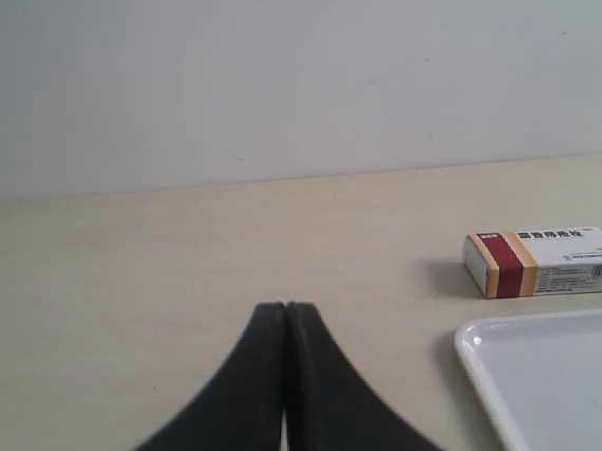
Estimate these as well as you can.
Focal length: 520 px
As far as I can tell, the spot at pixel (158, 332) is 43.3 centimeters from the camera.
Of the spot at pixel (146, 43) and the spot at pixel (510, 132), the camera is closer to the spot at pixel (146, 43).
The photo places the spot at pixel (199, 137) at a depth of 65.0 centimeters.
The estimated distance from the spot at pixel (287, 181) to the spot at pixel (199, 137) is 12.8 centimeters.
The spot at pixel (291, 277) lies at roughly 49.1 centimeters from the camera.
